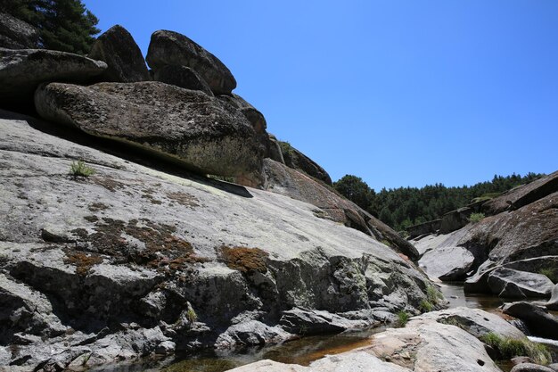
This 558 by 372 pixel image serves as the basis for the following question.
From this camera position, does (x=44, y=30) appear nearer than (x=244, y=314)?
No

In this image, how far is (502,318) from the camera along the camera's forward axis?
11352 millimetres

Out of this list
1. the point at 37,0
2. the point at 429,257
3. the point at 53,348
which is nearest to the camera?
the point at 53,348

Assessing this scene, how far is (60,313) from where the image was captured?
17.7ft

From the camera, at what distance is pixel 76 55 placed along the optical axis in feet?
48.0

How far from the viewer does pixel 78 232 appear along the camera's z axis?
6.57m

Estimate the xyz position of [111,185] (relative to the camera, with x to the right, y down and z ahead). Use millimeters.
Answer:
(-3899, -21, 8883)

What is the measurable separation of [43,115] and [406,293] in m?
13.4

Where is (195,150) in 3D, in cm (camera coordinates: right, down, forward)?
(-291, -124, 1329)

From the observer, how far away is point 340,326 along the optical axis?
8.41 metres

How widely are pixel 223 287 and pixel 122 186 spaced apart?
3.88 metres

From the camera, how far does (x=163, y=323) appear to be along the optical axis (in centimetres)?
615

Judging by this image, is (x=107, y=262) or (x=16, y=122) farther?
(x=16, y=122)

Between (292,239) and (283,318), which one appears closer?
(283,318)

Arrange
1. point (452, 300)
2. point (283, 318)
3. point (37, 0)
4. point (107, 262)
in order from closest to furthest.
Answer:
point (107, 262) → point (283, 318) → point (452, 300) → point (37, 0)

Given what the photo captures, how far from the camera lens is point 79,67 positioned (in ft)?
48.6

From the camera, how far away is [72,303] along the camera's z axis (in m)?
5.57

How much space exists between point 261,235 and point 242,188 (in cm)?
575

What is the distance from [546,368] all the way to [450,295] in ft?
46.8

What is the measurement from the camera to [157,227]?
7738mm

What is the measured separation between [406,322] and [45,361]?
7649 millimetres

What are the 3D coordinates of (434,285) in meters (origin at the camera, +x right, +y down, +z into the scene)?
(6.17, 3.96, 15.11)

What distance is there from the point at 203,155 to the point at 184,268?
7229 mm
